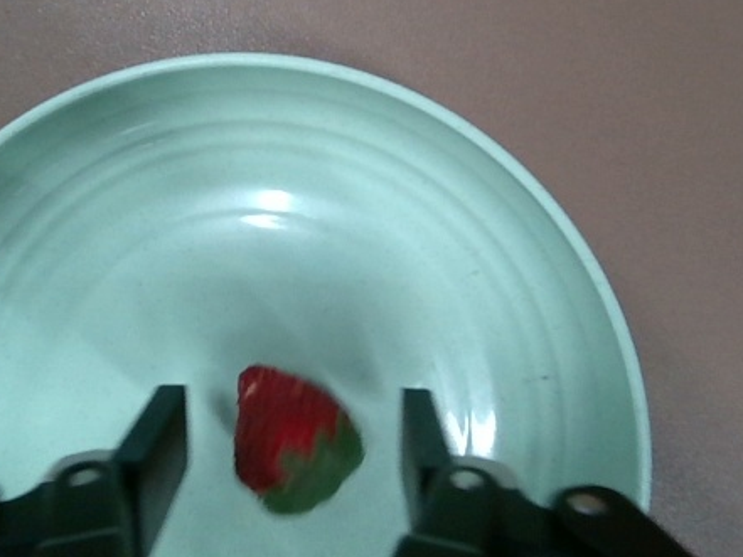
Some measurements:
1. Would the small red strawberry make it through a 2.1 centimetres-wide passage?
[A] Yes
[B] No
[B]
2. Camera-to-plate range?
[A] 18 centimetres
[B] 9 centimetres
[A]
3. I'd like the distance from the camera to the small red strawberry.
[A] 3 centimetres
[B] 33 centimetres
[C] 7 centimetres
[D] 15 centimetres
[D]
